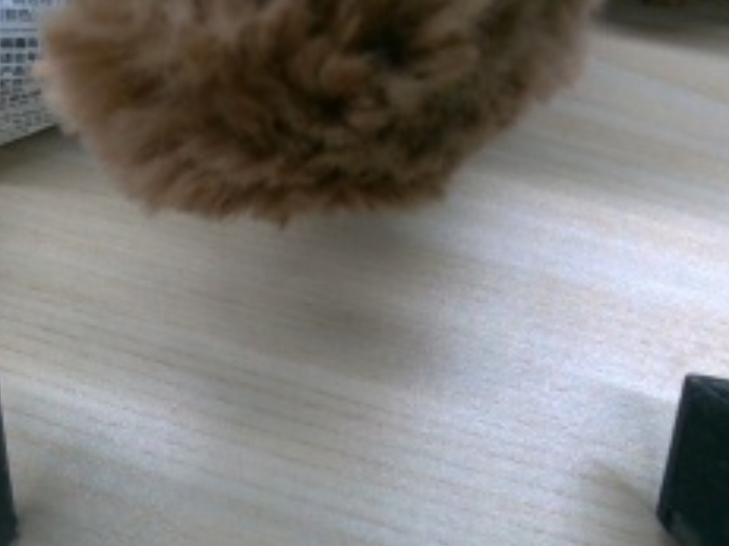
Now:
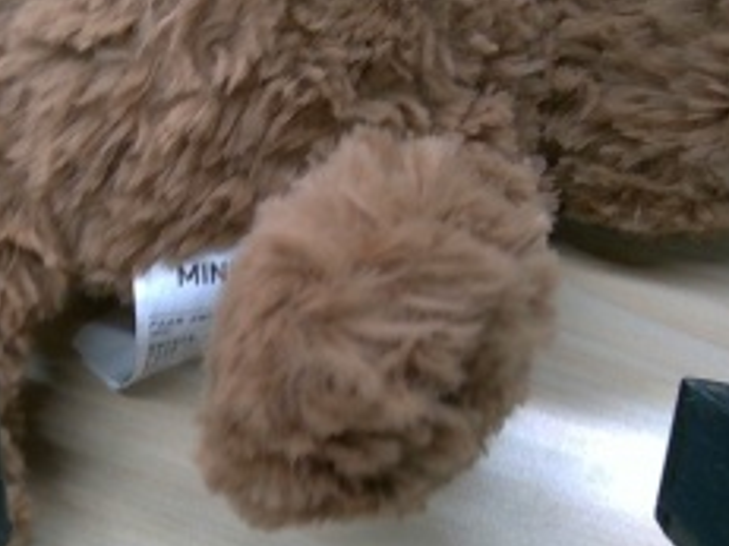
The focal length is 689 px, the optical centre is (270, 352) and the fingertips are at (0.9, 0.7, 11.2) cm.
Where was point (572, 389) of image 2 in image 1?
[586, 165]
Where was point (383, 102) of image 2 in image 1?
out of view
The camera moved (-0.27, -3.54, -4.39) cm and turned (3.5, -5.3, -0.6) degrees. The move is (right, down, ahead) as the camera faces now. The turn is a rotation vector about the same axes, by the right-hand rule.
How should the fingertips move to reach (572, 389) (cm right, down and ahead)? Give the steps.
Match in image 1: (586, 165)
Lens distortion: small
Without the rotation = (586, 165) rotated by (-3.5, 5.3, 0.6) degrees = (663, 205)
Parallax in y = 205 - 389 = -184 px
Pixels from centre = 205 - 352 = -147 px
Depth = (focal length × move down - pixels from centre × move ahead) / parallax = (689 × (-3.54) - (-147) × (-4.39)) / (-184) = (-2439.06 - 645.33) / (-184) = -3084.39 / (-184) = 16.8 cm
Right of the camera = (x - centre x) × depth / focal length = (572 - 270) × 16.8 / 689 = 7.4 cm
Down from the camera = (y - centre y) × depth / focal length = (389 - 352) × 16.8 / 689 = 0.9 cm
Offset = (right, down, depth) - fingertips = (7.4, 0.9, 16.8) - (0.9, 0.7, 11.2) = (6.5, 0.2, 5.6) cm
Would closing now pinch that exact spot? no
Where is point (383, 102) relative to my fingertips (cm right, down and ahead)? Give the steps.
Match in image 1: out of view, so can't triangulate
Depth by eye ≈ 14.0 cm
Right of the camera = (x - centre x) × depth / focal length = (383 - 270) × 14.0 / 689 = 2.3 cm
Down from the camera = (y - centre y) × depth / focal length = (102 - 352) × 14.0 / 689 = -5.1 cm
Offset = (right, down, depth) - fingertips = (2.3, -5.1, 14.0) - (0.9, 0.7, 11.2) = (1.4, -5.8, 2.8) cm
Would closing now pinch that exact spot? no
